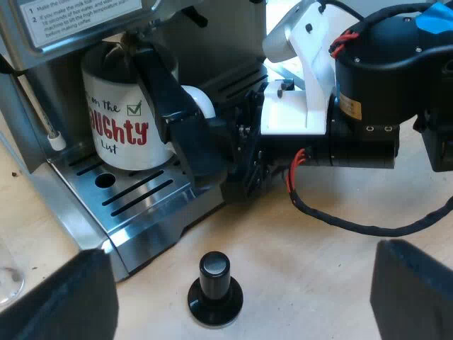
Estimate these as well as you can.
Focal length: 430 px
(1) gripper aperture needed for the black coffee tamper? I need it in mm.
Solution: Probably around 46 millimeters.
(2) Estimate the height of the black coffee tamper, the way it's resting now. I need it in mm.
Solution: It's 69 millimeters tall.
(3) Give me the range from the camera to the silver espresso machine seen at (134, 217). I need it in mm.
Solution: I'd say 380 millimeters.
